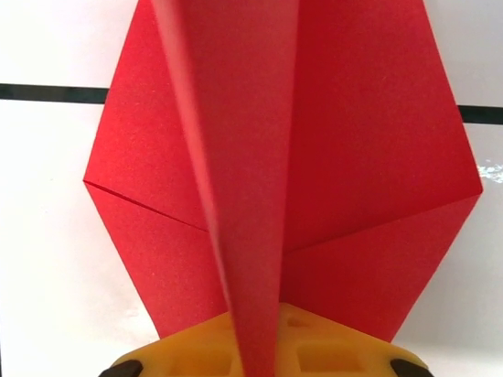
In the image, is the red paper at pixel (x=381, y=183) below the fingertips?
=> no
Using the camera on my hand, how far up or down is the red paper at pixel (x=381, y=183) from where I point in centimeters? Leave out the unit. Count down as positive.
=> -3.6
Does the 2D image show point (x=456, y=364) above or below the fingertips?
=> below
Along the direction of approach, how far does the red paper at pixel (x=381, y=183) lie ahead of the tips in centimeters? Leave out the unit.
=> 0.8
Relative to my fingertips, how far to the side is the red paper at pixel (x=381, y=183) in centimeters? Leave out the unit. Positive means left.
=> -2.7
